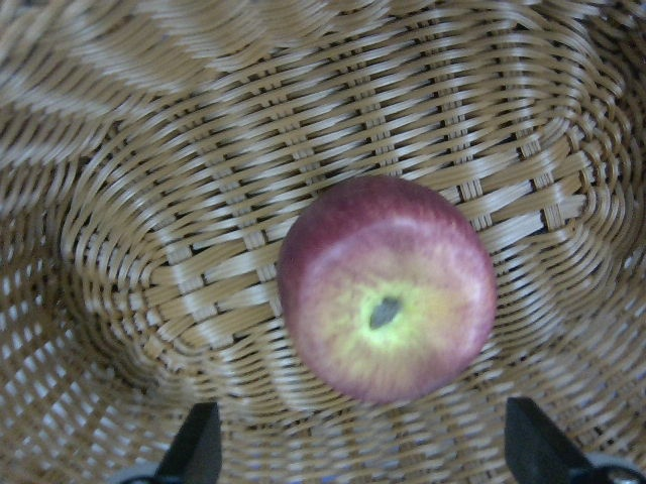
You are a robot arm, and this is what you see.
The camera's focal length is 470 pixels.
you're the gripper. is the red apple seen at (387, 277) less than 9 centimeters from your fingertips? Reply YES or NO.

YES

